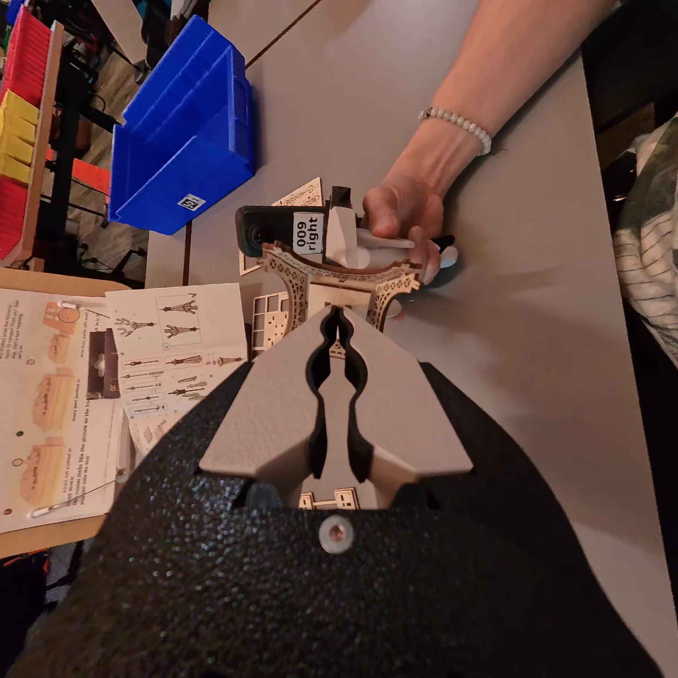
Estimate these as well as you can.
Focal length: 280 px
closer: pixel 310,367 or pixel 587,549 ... Pixel 310,367
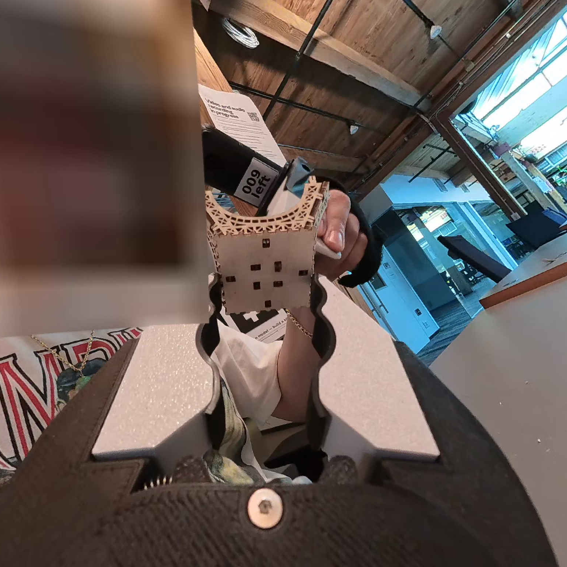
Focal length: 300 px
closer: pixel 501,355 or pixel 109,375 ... Pixel 109,375
